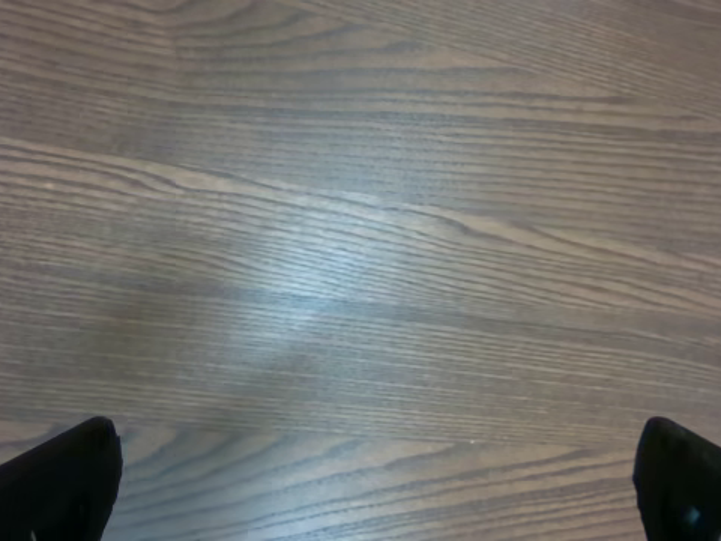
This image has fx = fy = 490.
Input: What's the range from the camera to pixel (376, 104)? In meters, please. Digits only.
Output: 0.343
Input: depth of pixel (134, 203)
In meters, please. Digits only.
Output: 0.302
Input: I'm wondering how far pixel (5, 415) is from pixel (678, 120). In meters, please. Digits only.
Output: 0.532
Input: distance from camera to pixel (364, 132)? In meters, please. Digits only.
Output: 0.340
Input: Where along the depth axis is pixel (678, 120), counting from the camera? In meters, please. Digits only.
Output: 0.406
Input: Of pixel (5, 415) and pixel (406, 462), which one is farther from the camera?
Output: pixel (406, 462)
